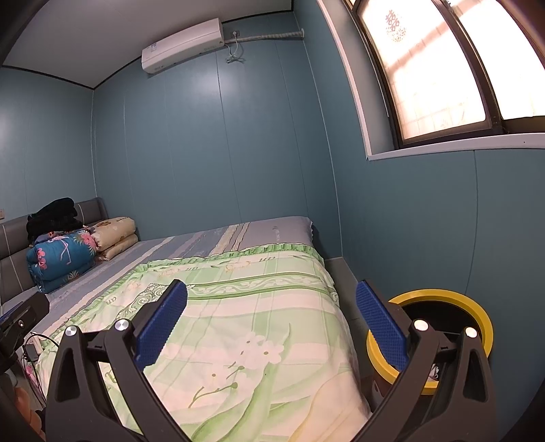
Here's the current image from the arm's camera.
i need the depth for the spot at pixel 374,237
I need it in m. roughly 1.008 metres
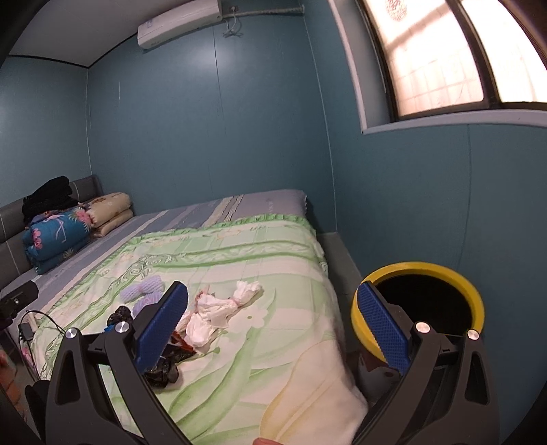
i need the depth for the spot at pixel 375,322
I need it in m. roughly 0.087 metres
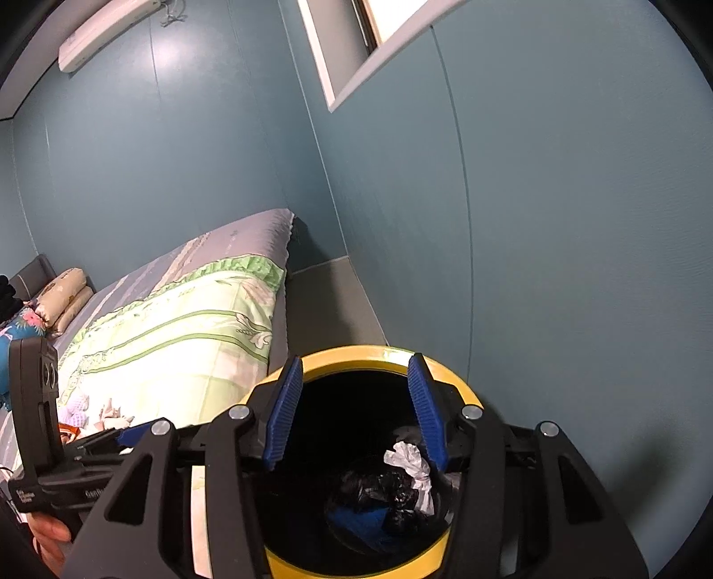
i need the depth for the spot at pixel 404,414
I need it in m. roughly 0.333 metres
